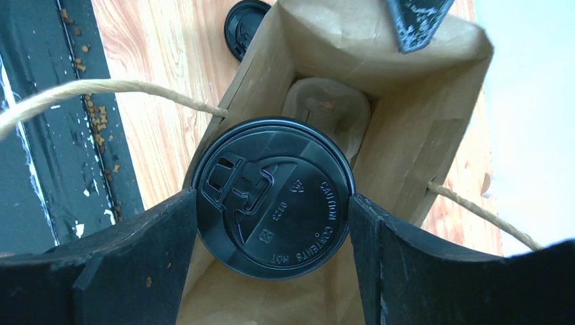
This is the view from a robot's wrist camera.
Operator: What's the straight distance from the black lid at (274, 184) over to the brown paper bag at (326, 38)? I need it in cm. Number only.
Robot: 8.7
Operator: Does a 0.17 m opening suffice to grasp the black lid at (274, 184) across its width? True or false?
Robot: True
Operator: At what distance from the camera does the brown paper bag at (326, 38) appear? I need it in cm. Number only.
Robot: 16.3
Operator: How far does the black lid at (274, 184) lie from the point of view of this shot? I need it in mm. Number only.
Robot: 144
